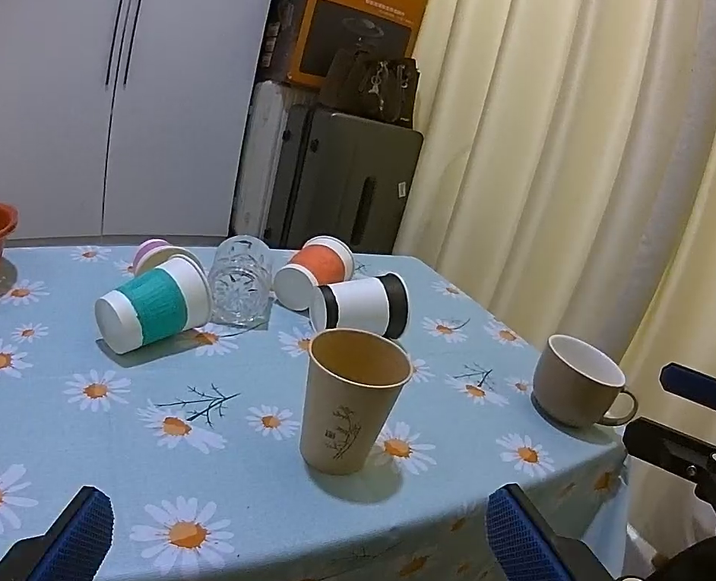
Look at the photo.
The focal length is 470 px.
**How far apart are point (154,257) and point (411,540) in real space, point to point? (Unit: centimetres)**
34.3 cm

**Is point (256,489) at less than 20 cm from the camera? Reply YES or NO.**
NO

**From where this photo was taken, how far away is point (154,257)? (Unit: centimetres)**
42.7 cm

